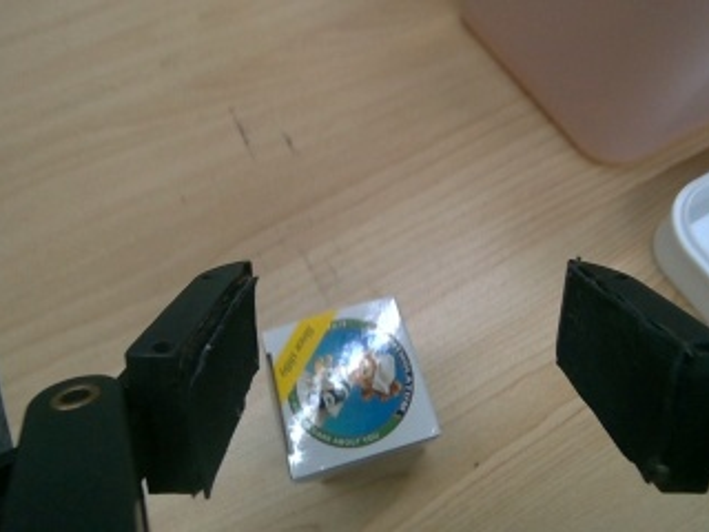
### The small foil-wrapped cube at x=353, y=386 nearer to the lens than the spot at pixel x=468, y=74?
yes

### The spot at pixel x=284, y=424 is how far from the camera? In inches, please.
approx. 5.5 in

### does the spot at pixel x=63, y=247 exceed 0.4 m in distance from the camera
no

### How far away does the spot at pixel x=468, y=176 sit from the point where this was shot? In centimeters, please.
approx. 24.7 cm

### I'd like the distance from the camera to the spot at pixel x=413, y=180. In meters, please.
approx. 0.248 m

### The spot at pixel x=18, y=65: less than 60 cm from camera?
yes

